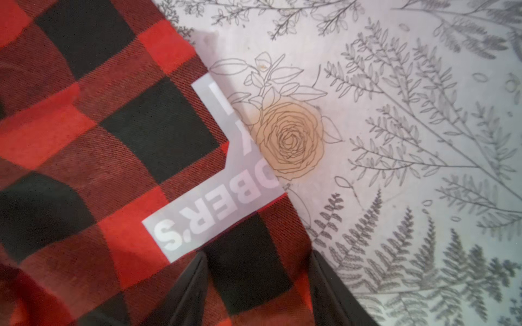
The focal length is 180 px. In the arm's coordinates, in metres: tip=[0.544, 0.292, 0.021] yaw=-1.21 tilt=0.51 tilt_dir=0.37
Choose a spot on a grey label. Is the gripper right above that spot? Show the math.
Grey label: at (243, 187)
Going straight down, the gripper lands at: (256, 263)
Offset right in the picture ≈ -0.006 m
Offset up in the picture ≈ 0.038 m
Picture right, in the arm's axes = (cos(yaw), sin(yaw)) = (cos(-1.21), sin(-1.21)) = (0.353, -0.936)
Picture up, in the arm's axes = (-sin(yaw), cos(yaw)) = (0.936, 0.353)
Move = offset right * picture right + offset up * picture up = -0.006 * (0.353, -0.936) + 0.038 * (0.936, 0.353) = (0.033, 0.019) m
Target = tip + move = (0.544, 0.292) + (0.033, 0.019) = (0.577, 0.311) m
Length of the move = sqrt(0.033^2 + 0.019^2) = 0.038 m
Lined up (within 0.02 m)? 0.038 >= 0.02, so no
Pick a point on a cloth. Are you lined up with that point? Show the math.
Cloth: at (113, 139)
Going straight down, the gripper lands at: (256, 263)
Offset right in the picture ≈ -0.072 m
Offset up in the picture ≈ 0.060 m
Picture right, in the arm's axes = (cos(yaw), sin(yaw)) = (cos(-1.21), sin(-1.21)) = (0.353, -0.936)
Picture up, in the arm's axes = (-sin(yaw), cos(yaw)) = (0.936, 0.353)
Move = offset right * picture right + offset up * picture up = -0.072 * (0.353, -0.936) + 0.060 * (0.936, 0.353) = (0.031, 0.089) m
Target = tip + move = (0.544, 0.292) + (0.031, 0.089) = (0.575, 0.381) m
Length of the move = sqrt(0.031^2 + 0.089^2) = 0.094 m
Lined up (within 0.02 m)? 0.094 >= 0.02, so no
